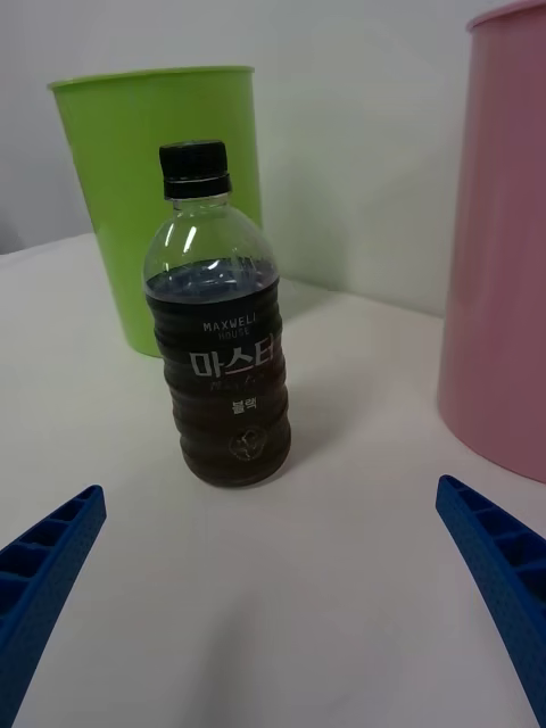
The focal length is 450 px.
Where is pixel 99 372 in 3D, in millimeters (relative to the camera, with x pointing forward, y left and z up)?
(401, 151, -5)

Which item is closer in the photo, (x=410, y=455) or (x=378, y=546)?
(x=378, y=546)

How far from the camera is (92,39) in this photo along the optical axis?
627mm

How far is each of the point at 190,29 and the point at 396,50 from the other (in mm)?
265

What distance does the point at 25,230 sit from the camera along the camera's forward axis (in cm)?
114.5

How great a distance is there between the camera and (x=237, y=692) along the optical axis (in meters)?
0.171

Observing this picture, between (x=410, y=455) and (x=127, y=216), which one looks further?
(x=127, y=216)

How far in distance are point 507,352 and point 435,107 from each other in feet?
0.812

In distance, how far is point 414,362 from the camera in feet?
1.220

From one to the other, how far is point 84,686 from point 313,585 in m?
0.103

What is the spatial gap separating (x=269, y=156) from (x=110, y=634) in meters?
0.479

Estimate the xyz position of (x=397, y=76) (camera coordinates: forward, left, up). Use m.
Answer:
(0.375, -0.110, 0.247)

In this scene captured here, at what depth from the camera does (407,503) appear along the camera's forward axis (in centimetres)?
24.5

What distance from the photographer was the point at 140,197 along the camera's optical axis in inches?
13.10

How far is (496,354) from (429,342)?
0.533ft

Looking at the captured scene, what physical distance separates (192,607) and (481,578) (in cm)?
14.0

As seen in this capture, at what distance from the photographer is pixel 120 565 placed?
225 mm

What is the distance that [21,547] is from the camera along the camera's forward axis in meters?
0.110

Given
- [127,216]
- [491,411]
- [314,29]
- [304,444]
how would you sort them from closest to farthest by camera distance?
[491,411], [304,444], [127,216], [314,29]

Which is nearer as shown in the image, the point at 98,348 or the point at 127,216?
the point at 127,216

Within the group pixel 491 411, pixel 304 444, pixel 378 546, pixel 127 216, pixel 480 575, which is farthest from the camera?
pixel 127 216

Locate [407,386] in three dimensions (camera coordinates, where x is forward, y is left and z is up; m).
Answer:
(0.342, -0.107, -0.014)

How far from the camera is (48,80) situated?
2.479ft
